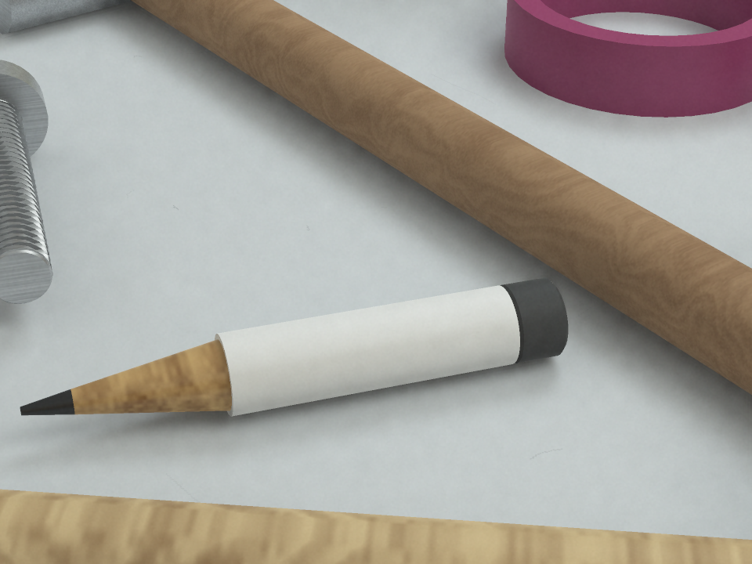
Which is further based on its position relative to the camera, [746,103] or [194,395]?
[746,103]

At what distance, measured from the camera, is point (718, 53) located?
1.479ft

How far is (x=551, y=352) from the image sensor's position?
345mm

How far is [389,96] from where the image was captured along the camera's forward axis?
16.40 inches

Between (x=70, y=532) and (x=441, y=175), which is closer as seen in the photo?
(x=70, y=532)

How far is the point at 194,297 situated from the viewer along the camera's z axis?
0.373 metres

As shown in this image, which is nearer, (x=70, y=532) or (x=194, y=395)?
(x=70, y=532)

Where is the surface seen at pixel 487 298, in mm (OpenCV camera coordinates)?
(26, 4, 339)

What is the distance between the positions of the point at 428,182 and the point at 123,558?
0.570 feet

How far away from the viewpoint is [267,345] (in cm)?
32.4

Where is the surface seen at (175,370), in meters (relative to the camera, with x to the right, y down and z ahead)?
(-0.044, 0.019, 0.321)

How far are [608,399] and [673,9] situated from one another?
0.231 m

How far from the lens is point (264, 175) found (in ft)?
1.399

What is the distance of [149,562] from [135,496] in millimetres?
50

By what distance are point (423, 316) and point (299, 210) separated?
8.7cm

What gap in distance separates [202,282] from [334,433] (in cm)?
7.1

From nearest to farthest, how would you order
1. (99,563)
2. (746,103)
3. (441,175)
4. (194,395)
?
(99,563), (194,395), (441,175), (746,103)

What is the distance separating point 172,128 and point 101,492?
168 mm

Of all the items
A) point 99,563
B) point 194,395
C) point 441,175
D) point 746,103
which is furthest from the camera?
point 746,103

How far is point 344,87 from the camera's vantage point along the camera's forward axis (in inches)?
16.86

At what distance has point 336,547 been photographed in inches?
10.28

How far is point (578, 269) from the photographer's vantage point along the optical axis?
364 mm

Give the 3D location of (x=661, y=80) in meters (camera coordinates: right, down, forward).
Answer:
(0.088, -0.062, 0.453)
